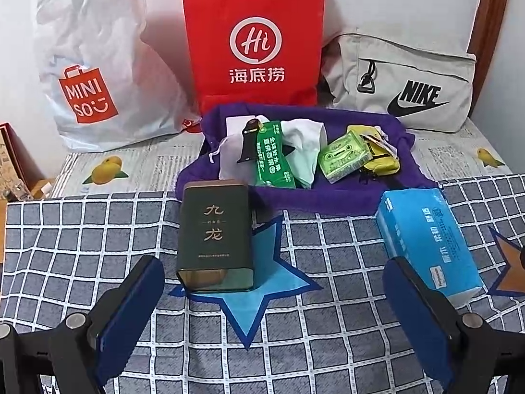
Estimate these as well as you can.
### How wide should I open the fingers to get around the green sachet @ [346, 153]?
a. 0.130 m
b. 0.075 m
b.

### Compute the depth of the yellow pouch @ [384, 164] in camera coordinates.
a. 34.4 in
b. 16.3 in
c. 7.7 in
b.

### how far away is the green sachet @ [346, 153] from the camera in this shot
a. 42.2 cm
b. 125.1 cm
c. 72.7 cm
a.

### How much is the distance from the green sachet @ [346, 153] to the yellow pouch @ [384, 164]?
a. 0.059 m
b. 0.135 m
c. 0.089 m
a.

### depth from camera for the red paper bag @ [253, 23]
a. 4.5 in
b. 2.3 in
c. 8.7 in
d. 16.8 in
d.

